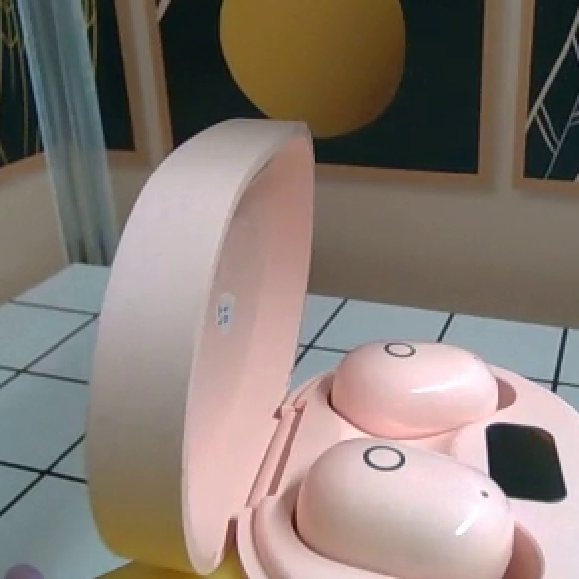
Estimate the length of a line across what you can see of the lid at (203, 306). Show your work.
True size ≈ 4.2 cm
Opposite edges: (156, 563), (237, 121)
Size in pixels = √((237 - 156)² + (563 - 121)²) = 449 px
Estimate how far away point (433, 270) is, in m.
0.762
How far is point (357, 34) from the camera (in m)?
0.693
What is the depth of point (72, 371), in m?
0.605
